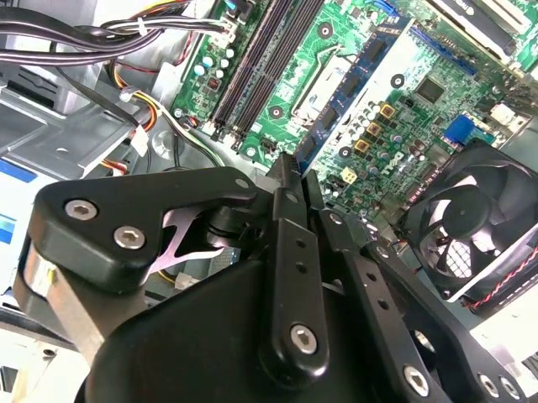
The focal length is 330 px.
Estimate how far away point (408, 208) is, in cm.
28.4
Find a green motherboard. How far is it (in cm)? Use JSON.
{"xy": [383, 153], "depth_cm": 30.4}
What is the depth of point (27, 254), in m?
0.075
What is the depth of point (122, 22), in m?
0.203
